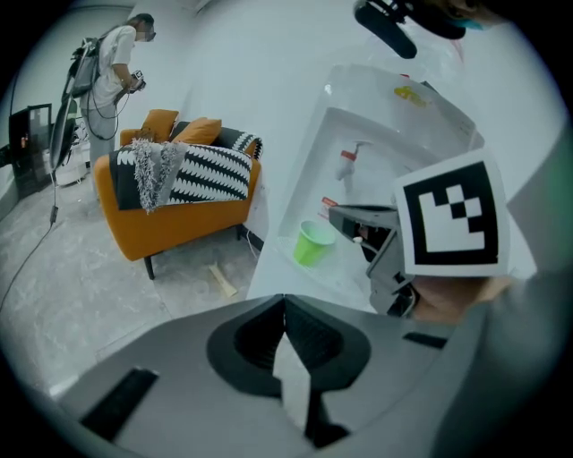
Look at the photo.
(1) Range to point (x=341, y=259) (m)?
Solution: 0.280 m.
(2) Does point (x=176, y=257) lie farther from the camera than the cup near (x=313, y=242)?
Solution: Yes.
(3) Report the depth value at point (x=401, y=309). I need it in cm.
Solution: 9.8 cm.
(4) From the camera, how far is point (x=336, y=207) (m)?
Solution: 0.167 m.
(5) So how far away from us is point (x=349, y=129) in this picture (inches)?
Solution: 7.4 in.
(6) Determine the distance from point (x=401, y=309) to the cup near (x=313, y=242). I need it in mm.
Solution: 171 mm.
